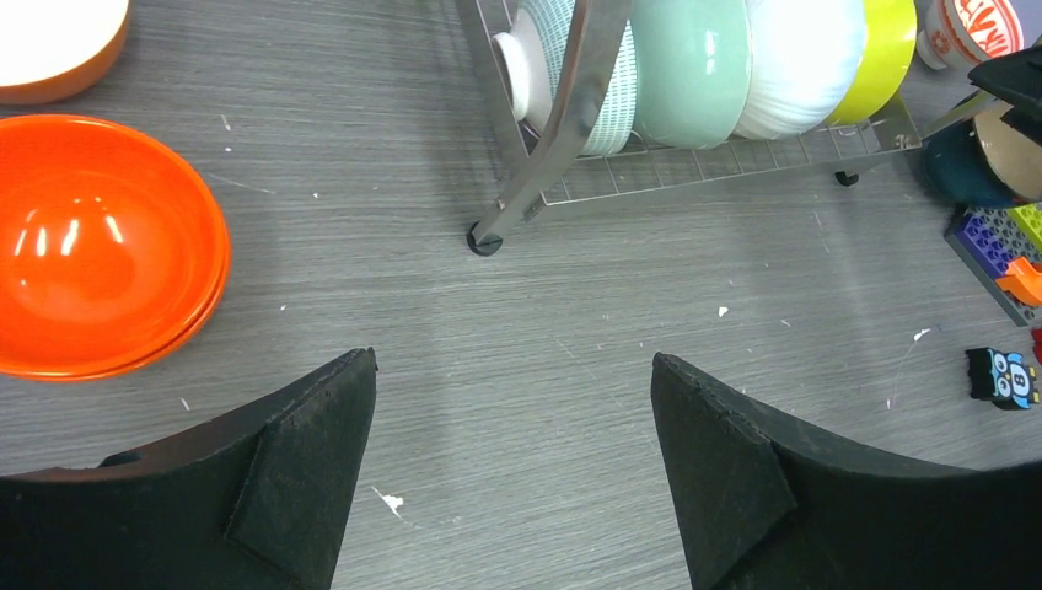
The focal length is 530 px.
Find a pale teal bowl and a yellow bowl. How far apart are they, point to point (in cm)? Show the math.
Pale teal bowl: at (692, 37), depth ~ 28.9 cm
Yellow bowl: at (895, 58), depth ~ 34.1 cm
Difference in the image plane ~ 15.0 cm
Depth difference = 34.1 - 28.9 = 5.2 cm
Distance = sqrt(difference in the image plane**2 + depth difference**2) = sqrt(15.0**2 + 5.2**2) = 15.9 cm
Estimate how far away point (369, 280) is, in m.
0.32
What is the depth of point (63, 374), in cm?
20.8
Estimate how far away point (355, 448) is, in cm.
13.1
